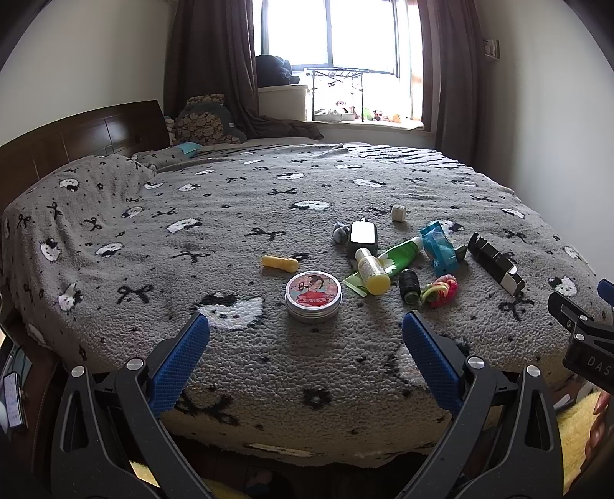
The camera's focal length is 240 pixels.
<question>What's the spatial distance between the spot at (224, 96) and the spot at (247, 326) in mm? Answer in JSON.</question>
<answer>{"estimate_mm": 1811}</answer>
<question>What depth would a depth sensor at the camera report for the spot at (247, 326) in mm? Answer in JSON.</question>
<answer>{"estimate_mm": 268}</answer>
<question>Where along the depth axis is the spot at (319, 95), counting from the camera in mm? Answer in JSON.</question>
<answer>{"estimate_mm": 1877}</answer>
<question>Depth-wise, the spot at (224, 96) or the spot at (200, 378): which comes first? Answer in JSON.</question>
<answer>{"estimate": "spot at (200, 378)"}</answer>
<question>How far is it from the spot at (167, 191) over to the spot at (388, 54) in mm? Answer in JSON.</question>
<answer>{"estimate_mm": 2514}</answer>
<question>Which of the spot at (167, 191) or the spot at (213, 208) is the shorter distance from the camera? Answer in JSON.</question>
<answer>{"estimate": "spot at (213, 208)"}</answer>
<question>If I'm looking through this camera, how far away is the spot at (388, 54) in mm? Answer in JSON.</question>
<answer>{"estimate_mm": 1775}</answer>
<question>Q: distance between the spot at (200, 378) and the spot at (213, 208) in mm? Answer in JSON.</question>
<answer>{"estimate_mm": 464}</answer>
